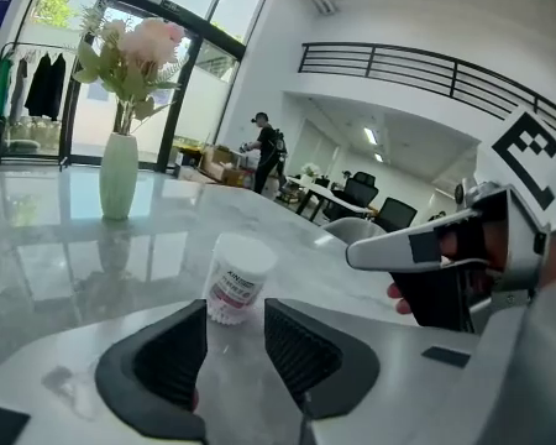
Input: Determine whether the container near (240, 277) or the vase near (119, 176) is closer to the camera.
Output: Going with the container.
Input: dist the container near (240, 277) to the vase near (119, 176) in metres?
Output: Around 0.212m, point to point.
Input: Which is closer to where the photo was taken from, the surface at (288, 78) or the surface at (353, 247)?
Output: Looks like the surface at (353, 247).
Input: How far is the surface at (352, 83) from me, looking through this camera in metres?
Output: Approximately 2.842m.
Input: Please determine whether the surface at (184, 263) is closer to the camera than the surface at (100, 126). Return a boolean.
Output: True
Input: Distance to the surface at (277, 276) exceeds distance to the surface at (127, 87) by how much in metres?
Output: The surface at (277, 276) is 0.127m farther back.
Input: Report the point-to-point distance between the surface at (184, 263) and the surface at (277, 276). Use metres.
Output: About 0.133m.
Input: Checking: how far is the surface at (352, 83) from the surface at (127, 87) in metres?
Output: Somewhere around 3.869m.
